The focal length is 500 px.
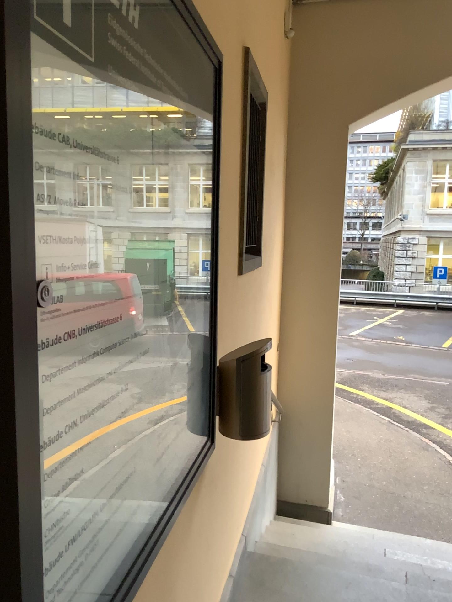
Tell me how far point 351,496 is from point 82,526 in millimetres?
4457

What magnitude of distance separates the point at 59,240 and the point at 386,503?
15.7ft

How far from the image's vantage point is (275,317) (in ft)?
10.9

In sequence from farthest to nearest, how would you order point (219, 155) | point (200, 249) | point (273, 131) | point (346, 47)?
1. point (346, 47)
2. point (273, 131)
3. point (219, 155)
4. point (200, 249)

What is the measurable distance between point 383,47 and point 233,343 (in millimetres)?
2857

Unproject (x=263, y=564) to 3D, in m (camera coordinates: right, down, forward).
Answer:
(0.18, 1.29, 2.38)

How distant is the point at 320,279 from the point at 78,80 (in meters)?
3.48

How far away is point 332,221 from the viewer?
3951mm

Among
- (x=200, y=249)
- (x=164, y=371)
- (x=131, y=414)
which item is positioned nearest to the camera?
(x=131, y=414)

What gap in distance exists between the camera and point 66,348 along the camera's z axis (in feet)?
2.18

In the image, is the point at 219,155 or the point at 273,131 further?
the point at 273,131

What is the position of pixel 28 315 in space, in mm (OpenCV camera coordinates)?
(-207, 22, 524)

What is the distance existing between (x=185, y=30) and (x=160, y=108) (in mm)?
245

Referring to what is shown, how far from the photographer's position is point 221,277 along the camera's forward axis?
1788 mm

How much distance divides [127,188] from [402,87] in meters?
3.48

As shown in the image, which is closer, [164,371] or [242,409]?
[164,371]

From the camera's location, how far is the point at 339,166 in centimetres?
391

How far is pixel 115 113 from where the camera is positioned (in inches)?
31.1

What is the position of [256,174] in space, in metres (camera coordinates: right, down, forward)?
(0.17, -0.66, 2.73)

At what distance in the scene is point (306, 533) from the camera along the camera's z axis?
329 cm

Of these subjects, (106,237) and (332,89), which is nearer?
(106,237)

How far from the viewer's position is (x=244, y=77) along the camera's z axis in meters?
1.90

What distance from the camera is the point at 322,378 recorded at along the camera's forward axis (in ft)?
13.5
